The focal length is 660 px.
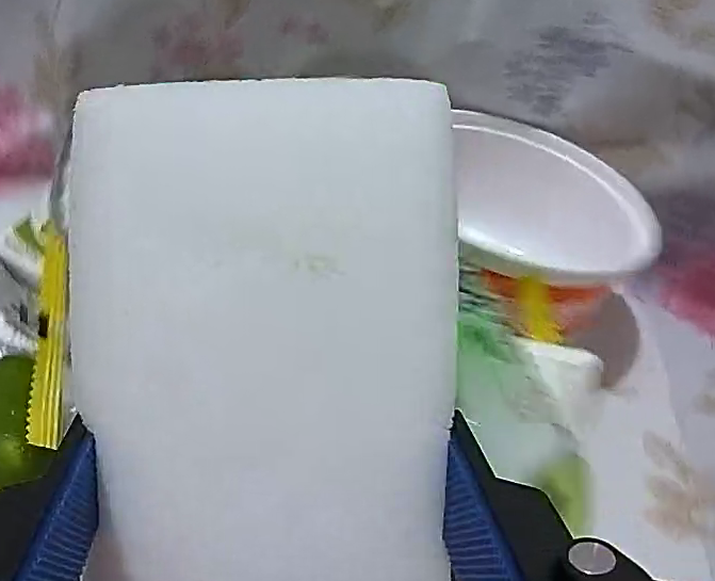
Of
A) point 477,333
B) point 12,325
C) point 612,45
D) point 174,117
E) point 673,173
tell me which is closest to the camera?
point 174,117

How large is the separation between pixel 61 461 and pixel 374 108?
7.7 cm

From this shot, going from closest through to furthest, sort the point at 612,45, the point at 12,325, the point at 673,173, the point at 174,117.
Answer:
the point at 174,117 < the point at 12,325 < the point at 612,45 < the point at 673,173

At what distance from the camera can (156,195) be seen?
10.3 centimetres

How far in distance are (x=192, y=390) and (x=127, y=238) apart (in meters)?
0.027

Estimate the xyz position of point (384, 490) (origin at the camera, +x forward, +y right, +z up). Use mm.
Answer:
(106, 5, -33)

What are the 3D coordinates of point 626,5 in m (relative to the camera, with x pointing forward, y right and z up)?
(0.307, 0.148, 0.148)

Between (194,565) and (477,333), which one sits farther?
(477,333)

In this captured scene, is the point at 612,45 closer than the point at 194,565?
No

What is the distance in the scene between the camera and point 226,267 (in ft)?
0.340

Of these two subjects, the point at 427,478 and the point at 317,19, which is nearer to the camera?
the point at 427,478

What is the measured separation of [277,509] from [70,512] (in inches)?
1.34

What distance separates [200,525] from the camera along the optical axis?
4.14 inches

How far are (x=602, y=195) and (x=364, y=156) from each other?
27.1 cm

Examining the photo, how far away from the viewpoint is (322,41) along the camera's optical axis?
1.136ft

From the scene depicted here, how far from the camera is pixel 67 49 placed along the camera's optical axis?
0.347 metres

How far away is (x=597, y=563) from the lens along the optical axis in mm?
76

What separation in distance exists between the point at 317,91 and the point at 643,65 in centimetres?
28.7

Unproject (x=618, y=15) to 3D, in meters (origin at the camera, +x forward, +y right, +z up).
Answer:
(0.311, 0.144, 0.143)

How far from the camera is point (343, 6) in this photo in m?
0.331

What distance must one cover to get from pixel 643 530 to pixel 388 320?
205 mm

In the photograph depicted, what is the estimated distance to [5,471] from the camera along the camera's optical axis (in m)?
0.176

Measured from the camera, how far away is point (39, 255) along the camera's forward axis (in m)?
0.244
